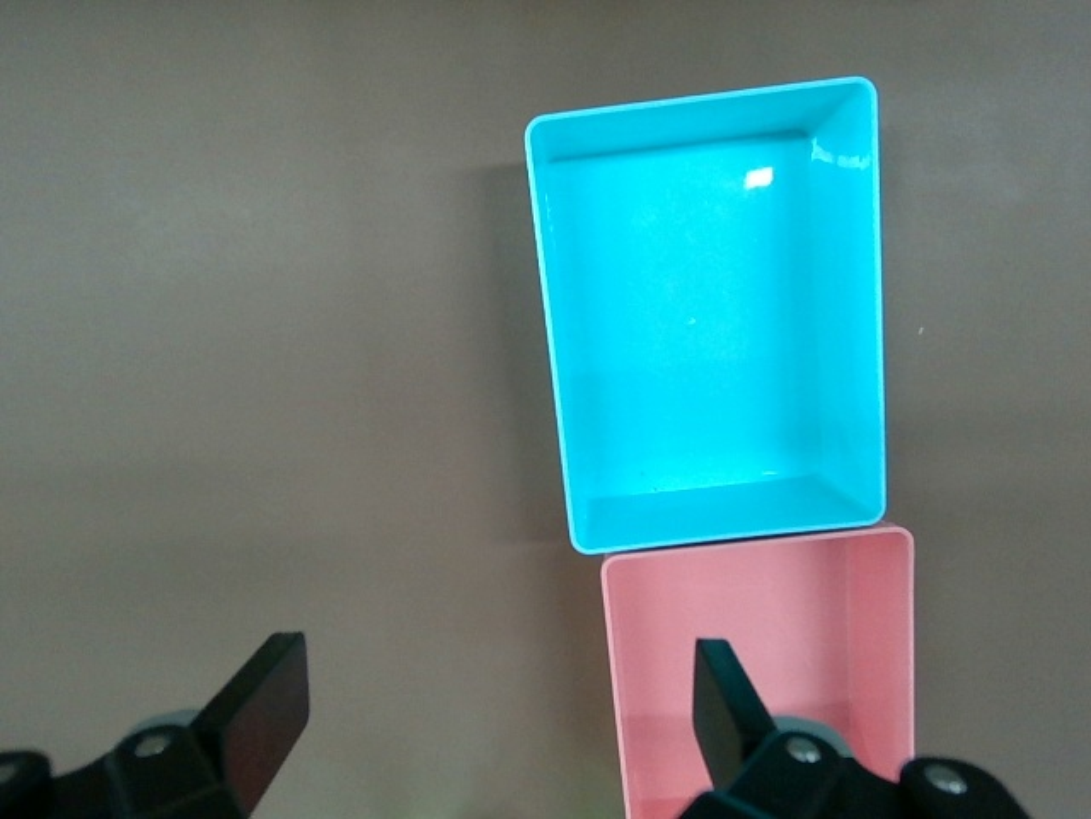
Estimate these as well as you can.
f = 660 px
Prompt: Could you tell me the width of the blue bin at [706, 226] (cm)?
Response: ~25.9 centimetres

Prompt: how far is it the blue bin at [706, 226] to the pink bin at [812, 609]
Measure in cm.
Response: ~36.2 centimetres

Prompt: Find the depth of the pink bin at [812, 609]. Measure in cm.
Response: ~60.8 centimetres

